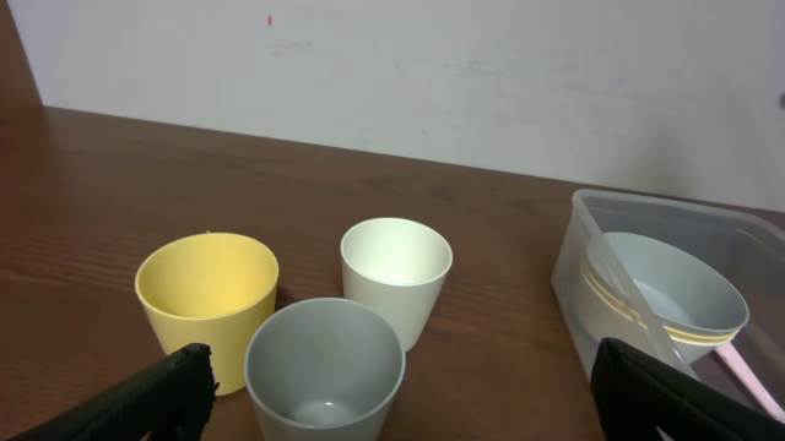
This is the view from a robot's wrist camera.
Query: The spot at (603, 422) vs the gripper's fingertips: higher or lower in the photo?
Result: lower
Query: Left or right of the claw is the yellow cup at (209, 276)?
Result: left
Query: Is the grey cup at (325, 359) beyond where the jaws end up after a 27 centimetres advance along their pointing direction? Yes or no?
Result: no
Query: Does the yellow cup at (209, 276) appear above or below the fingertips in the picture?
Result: above
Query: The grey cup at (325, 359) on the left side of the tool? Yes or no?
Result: yes
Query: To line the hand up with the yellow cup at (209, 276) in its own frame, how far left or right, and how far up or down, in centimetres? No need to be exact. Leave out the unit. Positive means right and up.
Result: [-13, -8]
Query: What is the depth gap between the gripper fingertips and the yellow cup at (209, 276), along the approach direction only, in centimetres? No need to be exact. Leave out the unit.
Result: 15
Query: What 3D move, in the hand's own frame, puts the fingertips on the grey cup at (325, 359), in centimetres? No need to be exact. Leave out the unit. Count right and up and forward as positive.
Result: [-4, -11, 11]
